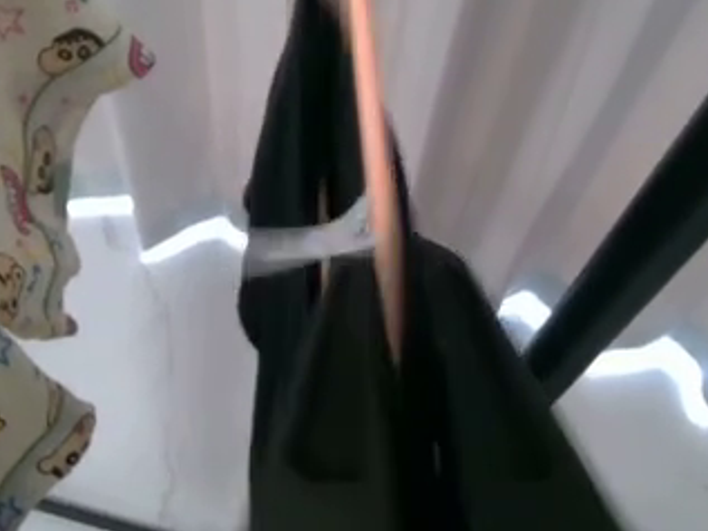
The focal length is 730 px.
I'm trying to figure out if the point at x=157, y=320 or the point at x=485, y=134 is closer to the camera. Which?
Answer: The point at x=485, y=134
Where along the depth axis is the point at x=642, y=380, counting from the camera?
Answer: 125.3 cm
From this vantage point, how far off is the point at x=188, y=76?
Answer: 96.4 cm
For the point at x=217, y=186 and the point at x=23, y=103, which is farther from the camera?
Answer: The point at x=217, y=186
